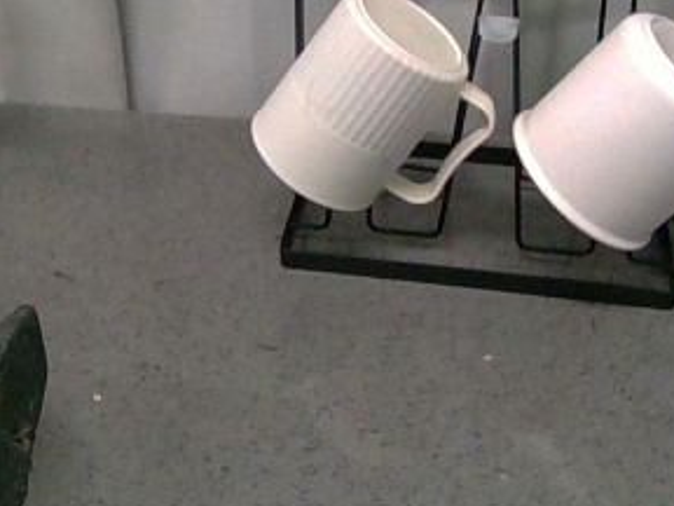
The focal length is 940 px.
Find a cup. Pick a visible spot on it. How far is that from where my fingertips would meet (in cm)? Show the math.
Where the fingertips would meet: at (407, 330), depth ≈ 10.0 cm
Cup: at (375, 80), depth ≈ 45.7 cm
Forward = object depth - fingertip depth = 45.7 - 10.0 = 35.7 cm
Right of the fingertips ≈ 1.3 cm
Down from the fingertips ≈ -4.2 cm
Total distance = sqrt(forward^2 + right^2 + down^2) = sqrt(35.7^2 + 1.3^2 + (-4.2)^2) = 36.0 cm
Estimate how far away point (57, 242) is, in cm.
56.4
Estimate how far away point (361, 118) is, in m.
0.467
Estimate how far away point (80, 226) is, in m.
0.577
